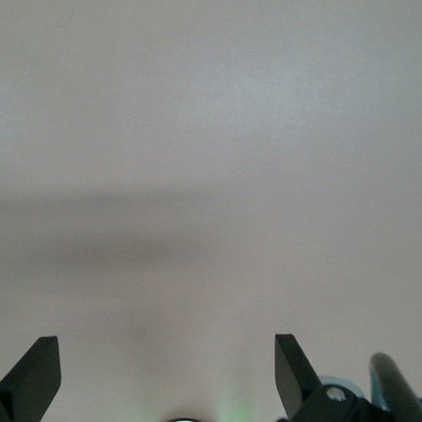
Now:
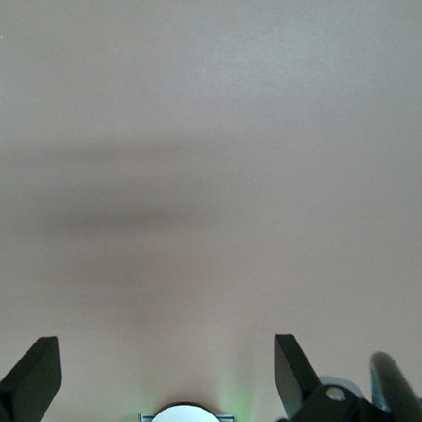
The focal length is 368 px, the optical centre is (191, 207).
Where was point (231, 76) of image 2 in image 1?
[227, 106]
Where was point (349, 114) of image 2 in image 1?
[333, 140]
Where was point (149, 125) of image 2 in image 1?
[154, 149]
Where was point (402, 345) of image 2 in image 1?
[394, 359]
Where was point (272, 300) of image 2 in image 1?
[269, 313]
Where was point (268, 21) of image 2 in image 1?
[259, 59]
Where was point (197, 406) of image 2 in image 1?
[196, 421]
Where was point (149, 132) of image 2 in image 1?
[154, 156]
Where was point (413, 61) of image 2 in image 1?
[387, 93]
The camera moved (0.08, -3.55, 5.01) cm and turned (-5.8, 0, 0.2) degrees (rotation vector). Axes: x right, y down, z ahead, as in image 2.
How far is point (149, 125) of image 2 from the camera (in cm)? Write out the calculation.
In image 1: (154, 149)
Lens distortion: small
With the camera's turn undone = (154, 149) rotated by (5.8, 0, -0.2) degrees = (153, 110)
Parallax in y = 110 - 125 = -15 px
Pixels from centre = 110 - 207 = -97 px
Depth = (focal length * move down - pixels from centre * move ahead) / parallax = (368 * (-3.55) - (-97) * 5.01) / (-15) = (-1306.4 - (-485.97)) / (-15) = -820.43 / (-15) = 54.7 cm
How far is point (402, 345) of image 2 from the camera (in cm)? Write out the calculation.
In image 1: (394, 359)
Lens distortion: small
With the camera's turn undone = (394, 359) rotated by (5.8, 0, -0.2) degrees = (387, 316)
Parallax in y = 316 - 345 = -29 px
Pixels from centre = 316 - 207 = 109 px
Depth = (focal length * move down - pixels from centre * move ahead) / parallax = (368 * (-3.55) - 109 * 5.01) / (-29) = (-1306.4 - 546.09) / (-29) = -1852.49 / (-29) = 63.9 cm
